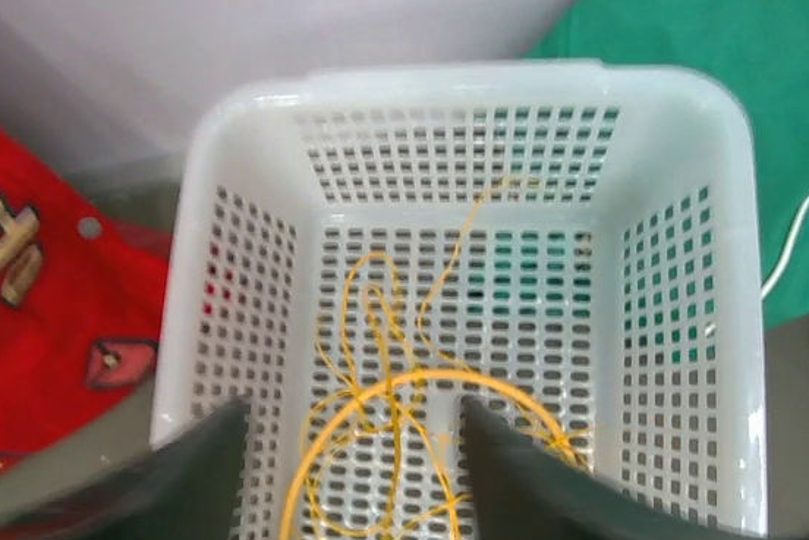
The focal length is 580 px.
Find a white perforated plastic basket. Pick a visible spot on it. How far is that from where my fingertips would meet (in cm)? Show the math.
Where the fingertips would meet: pixel (353, 408), depth ≈ 14.9 cm
White perforated plastic basket: pixel (471, 84), depth ≈ 27.3 cm
Forward = object depth − fingertip depth = 27.3 − 14.9 = 12.4 cm
Right of the fingertips ≈ 5.3 cm
Down from the fingertips ≈ -13.7 cm
Straight-line distance = √(forward² + right² + down²) = √(12.4² + 5.3² + (-13.7)²) = 19.2 cm
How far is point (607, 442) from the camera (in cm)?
32.8
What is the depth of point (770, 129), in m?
0.271
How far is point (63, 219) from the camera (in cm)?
32.8
